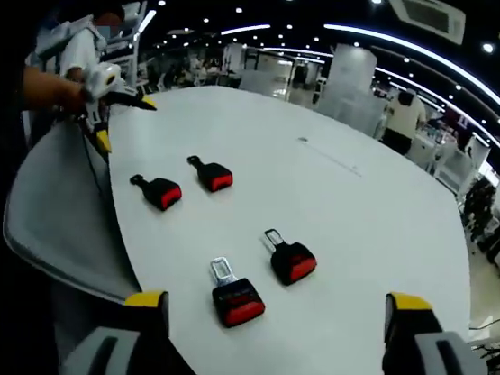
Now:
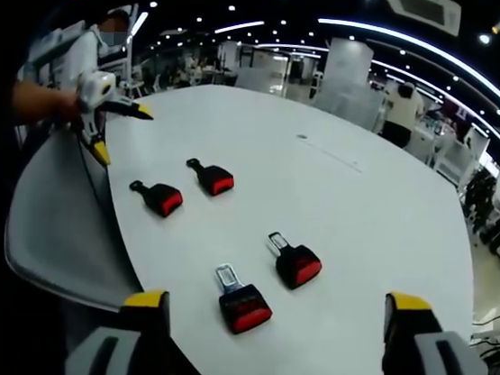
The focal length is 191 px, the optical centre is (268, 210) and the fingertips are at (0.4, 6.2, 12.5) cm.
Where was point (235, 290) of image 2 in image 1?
[228, 283]
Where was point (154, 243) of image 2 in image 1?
[151, 236]
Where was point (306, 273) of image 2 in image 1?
[301, 270]
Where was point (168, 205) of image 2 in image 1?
[166, 199]
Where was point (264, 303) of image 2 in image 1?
[257, 297]
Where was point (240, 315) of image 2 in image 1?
[232, 308]
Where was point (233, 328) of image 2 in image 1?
[226, 321]
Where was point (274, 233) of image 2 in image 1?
[270, 230]
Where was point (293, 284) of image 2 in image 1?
[287, 280]
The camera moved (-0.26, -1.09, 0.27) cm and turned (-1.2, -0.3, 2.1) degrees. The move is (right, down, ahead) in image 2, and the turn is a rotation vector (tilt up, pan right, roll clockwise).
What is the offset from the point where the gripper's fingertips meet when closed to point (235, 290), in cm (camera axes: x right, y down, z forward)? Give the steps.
Same point in image 1: (228, 283)
Lens distortion: too large to triangulate
Depth ≈ 20.4 cm
Right of the camera ≈ -3.8 cm
Down from the camera ≈ 9.3 cm
From the fingertips = (right, down, depth) - fingertips = (-3.8, 9.3, 20.4) - (0.4, 6.2, 12.5) = (-4.2, 3.1, 7.9) cm
Between the fingers? no
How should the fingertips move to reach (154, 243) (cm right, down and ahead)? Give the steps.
Same point in image 1: (151, 236)
Lens distortion: too large to triangulate
Depth ≈ 25.3 cm
Right of the camera ≈ -17.5 cm
Down from the camera ≈ 5.2 cm
From the fingertips = (right, down, depth) - fingertips = (-17.5, 5.2, 25.3) - (0.4, 6.2, 12.5) = (-17.9, -1.0, 12.8) cm
Between the fingers? no
